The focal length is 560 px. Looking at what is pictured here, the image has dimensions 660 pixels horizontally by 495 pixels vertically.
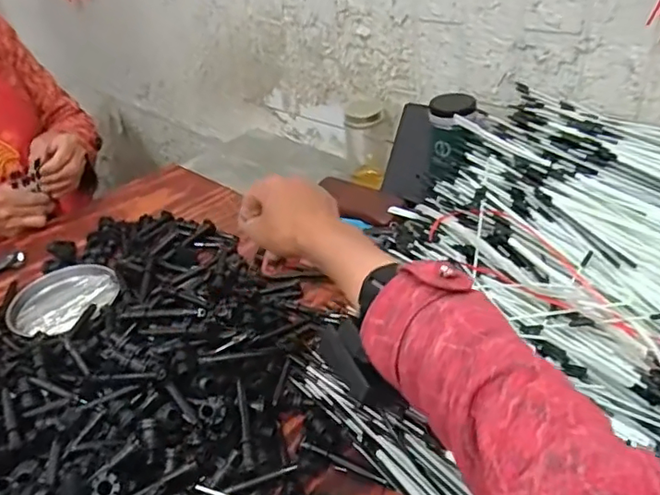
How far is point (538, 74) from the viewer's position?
716 millimetres

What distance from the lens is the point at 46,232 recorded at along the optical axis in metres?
0.92

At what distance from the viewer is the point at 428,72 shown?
839 mm

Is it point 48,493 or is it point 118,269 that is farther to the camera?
point 118,269

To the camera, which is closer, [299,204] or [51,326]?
[299,204]

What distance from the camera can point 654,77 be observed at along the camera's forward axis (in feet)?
2.06

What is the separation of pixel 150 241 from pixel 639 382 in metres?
0.67

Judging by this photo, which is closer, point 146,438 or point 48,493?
point 48,493

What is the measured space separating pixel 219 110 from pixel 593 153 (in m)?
0.92

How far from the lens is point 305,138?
1.13m

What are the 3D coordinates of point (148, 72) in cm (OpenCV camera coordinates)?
(-49.4, -47.6, 152.4)

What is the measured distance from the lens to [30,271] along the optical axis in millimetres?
826

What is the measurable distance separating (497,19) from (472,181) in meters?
0.26

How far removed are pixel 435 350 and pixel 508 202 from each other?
324mm

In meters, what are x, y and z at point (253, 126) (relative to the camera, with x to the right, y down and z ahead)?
(-0.170, -0.268, 1.240)

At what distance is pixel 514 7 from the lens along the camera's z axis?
0.70m

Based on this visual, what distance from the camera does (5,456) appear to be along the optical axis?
1.623 ft

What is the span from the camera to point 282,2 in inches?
38.91

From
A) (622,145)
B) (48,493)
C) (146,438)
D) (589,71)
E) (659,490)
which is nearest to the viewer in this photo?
(659,490)

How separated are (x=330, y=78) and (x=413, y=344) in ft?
2.51

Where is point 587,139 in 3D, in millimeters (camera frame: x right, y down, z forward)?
(292, -122, 625)

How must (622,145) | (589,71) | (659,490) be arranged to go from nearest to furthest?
(659,490) → (622,145) → (589,71)

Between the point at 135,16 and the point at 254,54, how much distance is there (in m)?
0.50
